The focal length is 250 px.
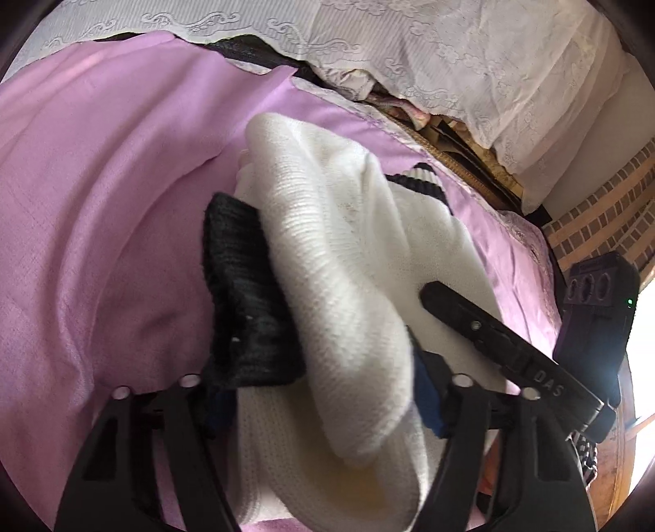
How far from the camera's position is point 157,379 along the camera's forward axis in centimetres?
8.1

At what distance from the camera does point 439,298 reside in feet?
0.42

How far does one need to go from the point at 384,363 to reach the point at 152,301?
0.327ft

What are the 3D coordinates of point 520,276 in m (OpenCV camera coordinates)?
(0.426, 0.016, 0.430)

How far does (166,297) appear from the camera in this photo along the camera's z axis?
99 mm

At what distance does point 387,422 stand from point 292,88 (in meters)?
0.34

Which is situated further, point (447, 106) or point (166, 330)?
point (447, 106)

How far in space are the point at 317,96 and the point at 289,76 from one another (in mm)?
53

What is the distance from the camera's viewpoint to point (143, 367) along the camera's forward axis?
0.08 meters

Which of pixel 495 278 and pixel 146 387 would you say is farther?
pixel 495 278

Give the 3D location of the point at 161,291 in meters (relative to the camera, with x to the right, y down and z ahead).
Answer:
(-0.076, 0.010, 0.099)

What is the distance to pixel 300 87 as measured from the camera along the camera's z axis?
10.96 inches

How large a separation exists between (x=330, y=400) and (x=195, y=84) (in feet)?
0.93

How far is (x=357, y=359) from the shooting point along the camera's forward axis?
72 mm

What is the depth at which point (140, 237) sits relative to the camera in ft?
0.34

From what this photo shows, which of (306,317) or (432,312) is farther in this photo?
(432,312)

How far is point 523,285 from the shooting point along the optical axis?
42.8cm

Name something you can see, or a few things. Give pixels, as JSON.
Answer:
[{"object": "white lace cover", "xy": [451, 61]}, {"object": "purple sheet", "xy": [102, 204]}, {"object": "striped cuff", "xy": [417, 180]}, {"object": "white knitted garment", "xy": [327, 253]}, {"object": "dark ribbed hem", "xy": [242, 294]}]
